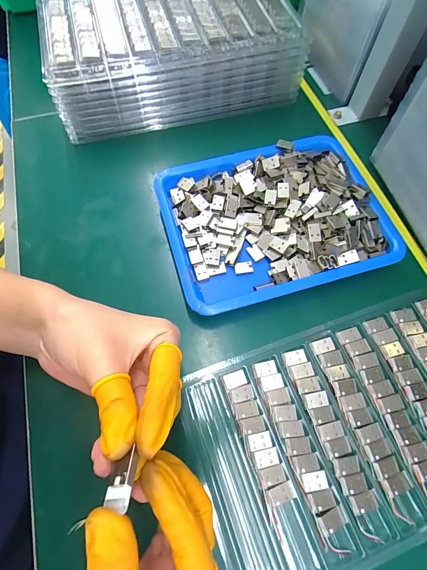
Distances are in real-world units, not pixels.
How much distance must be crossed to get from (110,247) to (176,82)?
0.21 m

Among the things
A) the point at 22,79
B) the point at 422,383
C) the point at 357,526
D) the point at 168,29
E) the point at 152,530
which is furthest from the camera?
the point at 22,79

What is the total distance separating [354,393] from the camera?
257 millimetres

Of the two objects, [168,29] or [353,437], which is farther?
[168,29]

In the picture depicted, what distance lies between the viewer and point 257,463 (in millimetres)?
236

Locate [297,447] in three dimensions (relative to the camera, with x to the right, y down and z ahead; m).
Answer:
(0.065, 0.126, 0.240)

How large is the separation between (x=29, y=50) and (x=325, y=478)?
2.385 ft

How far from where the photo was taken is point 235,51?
1.145 feet

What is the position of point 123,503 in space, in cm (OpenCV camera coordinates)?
(-3.6, 8.8, 12.5)

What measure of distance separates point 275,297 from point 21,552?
1.073 feet

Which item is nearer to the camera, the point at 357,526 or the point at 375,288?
the point at 357,526

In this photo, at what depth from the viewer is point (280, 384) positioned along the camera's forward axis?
262 millimetres

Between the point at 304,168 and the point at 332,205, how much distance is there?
0.206ft

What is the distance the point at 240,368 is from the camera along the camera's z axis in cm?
26.6

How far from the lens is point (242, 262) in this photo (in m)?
0.31

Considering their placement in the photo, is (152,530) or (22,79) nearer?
(152,530)

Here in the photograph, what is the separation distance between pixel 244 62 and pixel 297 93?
87 millimetres

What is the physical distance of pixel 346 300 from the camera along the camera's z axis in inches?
11.50

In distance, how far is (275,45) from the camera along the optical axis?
0.35 m

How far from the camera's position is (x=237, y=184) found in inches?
13.08

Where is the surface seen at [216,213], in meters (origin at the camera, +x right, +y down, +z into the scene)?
(0.003, -0.074, 0.321)

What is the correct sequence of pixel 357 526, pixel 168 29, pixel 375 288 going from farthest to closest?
pixel 168 29 > pixel 375 288 > pixel 357 526

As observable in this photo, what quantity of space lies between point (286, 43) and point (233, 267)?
268 mm
